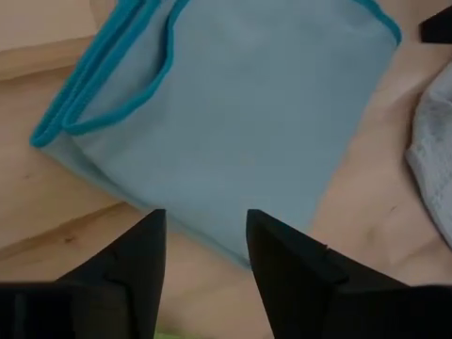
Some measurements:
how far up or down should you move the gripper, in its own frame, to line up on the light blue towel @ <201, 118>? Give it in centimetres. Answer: You'd move 2.2 centimetres up.
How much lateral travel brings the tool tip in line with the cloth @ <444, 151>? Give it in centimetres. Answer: Should be 22.0 centimetres to the right.
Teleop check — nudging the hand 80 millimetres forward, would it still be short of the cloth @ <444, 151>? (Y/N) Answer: Y.
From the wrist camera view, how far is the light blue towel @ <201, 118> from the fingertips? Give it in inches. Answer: 3.9 inches from the fingertips.
